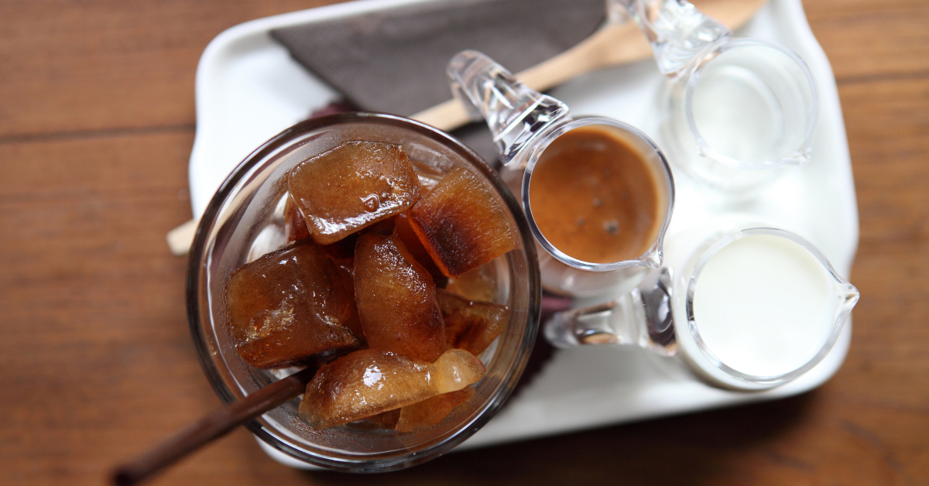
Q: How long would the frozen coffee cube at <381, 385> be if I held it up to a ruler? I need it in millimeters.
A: 42 mm
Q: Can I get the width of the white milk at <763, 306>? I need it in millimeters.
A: 43 mm
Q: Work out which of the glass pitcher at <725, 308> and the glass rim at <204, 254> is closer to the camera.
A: The glass rim
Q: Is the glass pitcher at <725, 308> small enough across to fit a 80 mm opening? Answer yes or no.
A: Yes
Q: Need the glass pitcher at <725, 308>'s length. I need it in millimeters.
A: 96 mm
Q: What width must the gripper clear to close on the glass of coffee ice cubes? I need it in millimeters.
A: 87 mm
